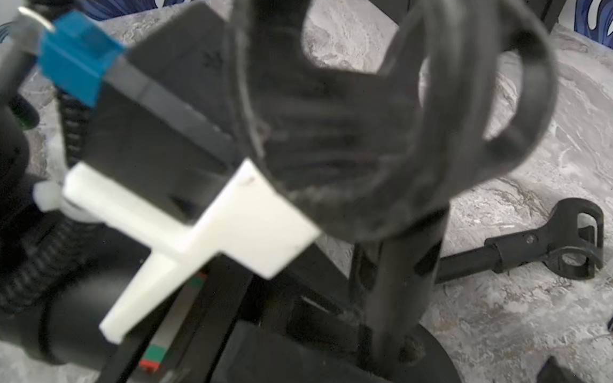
[request] Depth of the spot at <181, 90> from the viewer, in centimeters?
[reply] 7.1 centimeters
[request] Depth of the spot at <549, 224> from the viewer, in centimeters?
[reply] 24.3 centimeters
[request] Depth of the spot at <559, 179> from the viewer, in centimeters?
[reply] 29.9 centimeters
